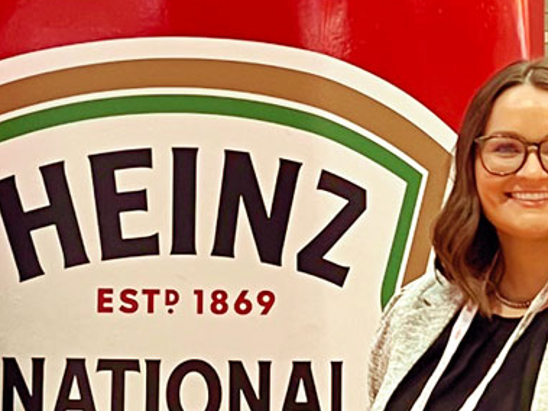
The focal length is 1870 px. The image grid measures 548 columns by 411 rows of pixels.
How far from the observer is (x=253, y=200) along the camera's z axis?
1.55m

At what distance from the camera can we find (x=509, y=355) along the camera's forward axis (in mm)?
1331

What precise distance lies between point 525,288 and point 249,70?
32 centimetres

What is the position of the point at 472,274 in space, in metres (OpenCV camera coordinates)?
(0.14, 0.05, 1.37)

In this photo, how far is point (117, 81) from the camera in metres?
1.54

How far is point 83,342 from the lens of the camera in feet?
5.10

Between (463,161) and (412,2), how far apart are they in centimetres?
26

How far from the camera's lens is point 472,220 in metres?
1.36

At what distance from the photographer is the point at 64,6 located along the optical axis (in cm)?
156

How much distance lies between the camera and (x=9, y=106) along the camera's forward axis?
1.55 m

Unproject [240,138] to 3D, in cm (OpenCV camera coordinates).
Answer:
(-3, -6, 155)

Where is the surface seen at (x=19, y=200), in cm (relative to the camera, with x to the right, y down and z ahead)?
(-21, 0, 155)

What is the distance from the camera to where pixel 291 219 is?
155 centimetres

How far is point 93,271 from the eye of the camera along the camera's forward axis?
1.55 metres
